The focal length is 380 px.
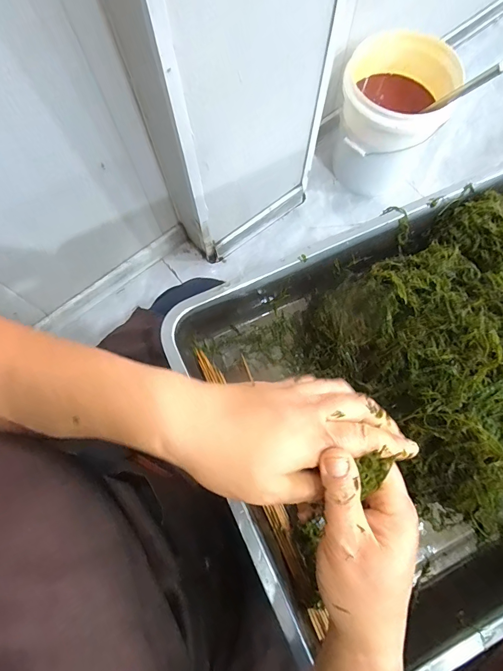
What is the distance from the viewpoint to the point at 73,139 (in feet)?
2.49

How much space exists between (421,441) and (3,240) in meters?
0.84

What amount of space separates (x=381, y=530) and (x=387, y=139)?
3.623 feet

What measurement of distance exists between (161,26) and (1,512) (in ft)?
2.02

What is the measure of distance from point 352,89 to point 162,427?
1034mm

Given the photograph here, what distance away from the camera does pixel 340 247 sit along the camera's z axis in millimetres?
432

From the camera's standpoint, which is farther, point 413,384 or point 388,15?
point 388,15

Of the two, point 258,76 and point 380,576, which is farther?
point 258,76

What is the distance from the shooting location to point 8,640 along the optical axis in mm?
186

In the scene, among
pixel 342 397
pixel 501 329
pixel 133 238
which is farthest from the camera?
pixel 133 238

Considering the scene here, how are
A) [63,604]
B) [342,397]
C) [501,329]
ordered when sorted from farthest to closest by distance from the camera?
[501,329] → [342,397] → [63,604]

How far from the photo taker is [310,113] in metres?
0.92

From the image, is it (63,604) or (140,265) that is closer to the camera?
(63,604)

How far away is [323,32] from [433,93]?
1.763ft

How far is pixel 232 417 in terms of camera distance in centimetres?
25.1

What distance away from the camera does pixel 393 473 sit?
0.876ft

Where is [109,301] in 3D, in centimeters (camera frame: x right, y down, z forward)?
(-43.4, -10.3, 116.3)

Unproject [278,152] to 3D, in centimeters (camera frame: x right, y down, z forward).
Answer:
(6.9, -46.4, 96.8)

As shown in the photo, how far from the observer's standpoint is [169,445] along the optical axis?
24.3 cm

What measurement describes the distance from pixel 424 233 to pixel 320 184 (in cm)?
92.1

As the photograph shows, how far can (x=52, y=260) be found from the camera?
89.6 centimetres

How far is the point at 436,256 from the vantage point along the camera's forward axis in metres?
0.42

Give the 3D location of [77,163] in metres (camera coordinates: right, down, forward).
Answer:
(-0.364, -0.359, 0.795)
